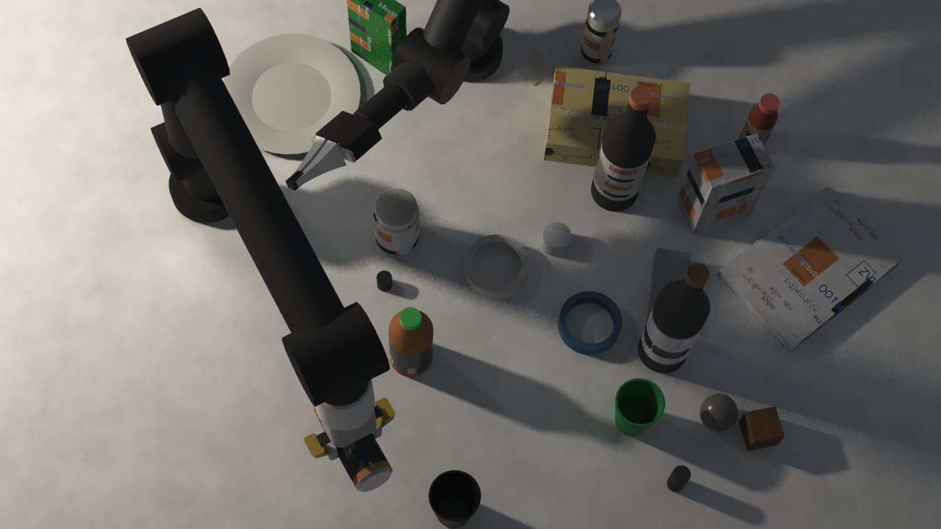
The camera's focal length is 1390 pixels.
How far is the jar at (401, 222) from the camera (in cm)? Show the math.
Physical size ≈ 6.6 cm
Edges: (374, 222), (418, 222)
Apparent size = 418 - 374 = 44 px
Depth = focal length · physical size / apparent size = 1390 · 6.6 / 44 = 208.5 cm
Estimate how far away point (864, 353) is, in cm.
214.2
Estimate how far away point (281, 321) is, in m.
2.133
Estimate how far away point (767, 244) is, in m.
2.188
